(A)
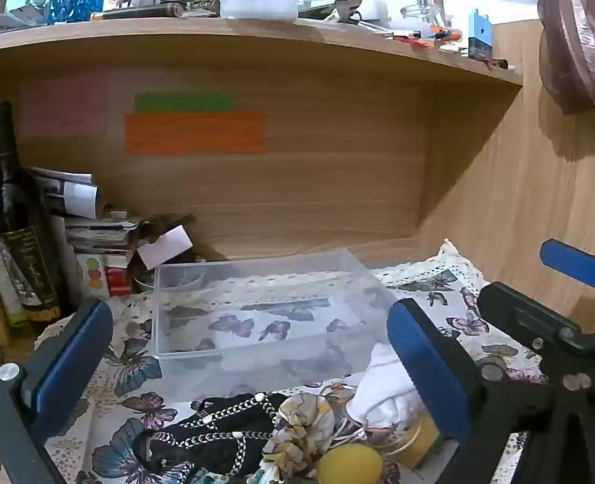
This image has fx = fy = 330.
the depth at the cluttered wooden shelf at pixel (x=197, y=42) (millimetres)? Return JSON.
{"result_mm": 251}
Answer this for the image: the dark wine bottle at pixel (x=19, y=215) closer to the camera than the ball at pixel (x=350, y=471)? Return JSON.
{"result": false}
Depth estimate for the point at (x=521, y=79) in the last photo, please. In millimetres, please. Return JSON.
{"result_mm": 342}
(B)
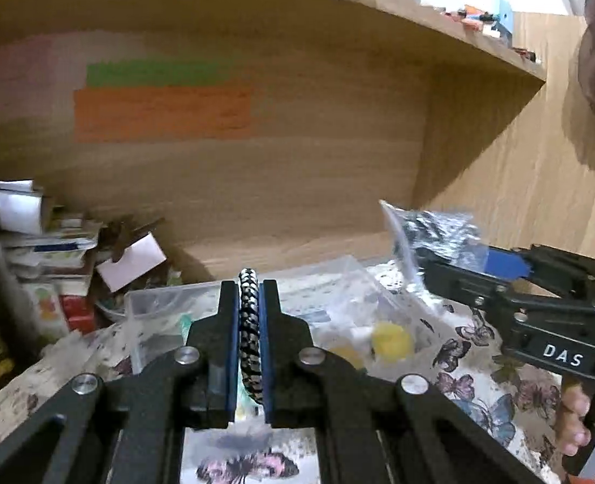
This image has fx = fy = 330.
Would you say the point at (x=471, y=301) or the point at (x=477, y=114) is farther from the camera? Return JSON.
{"result": "point at (x=477, y=114)"}
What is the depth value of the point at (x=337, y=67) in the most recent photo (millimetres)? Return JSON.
{"result_mm": 398}
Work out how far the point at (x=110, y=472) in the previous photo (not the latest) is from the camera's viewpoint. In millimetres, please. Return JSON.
{"result_mm": 186}
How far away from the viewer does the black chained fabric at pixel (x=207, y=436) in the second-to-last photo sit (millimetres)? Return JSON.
{"result_mm": 198}
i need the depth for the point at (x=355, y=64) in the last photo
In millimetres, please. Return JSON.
{"result_mm": 405}
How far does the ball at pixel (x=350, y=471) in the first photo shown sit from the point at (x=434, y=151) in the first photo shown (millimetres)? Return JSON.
{"result_mm": 531}
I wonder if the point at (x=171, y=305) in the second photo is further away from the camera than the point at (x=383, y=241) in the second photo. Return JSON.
{"result": false}
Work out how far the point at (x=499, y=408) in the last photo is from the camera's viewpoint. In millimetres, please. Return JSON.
{"result_mm": 278}
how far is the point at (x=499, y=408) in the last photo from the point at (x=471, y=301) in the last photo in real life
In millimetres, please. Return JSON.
{"result_mm": 234}
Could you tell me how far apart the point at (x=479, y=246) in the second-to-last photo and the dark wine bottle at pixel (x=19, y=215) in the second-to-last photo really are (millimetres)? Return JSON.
{"result_mm": 614}
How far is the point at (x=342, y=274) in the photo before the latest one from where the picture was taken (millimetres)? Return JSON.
{"result_mm": 469}
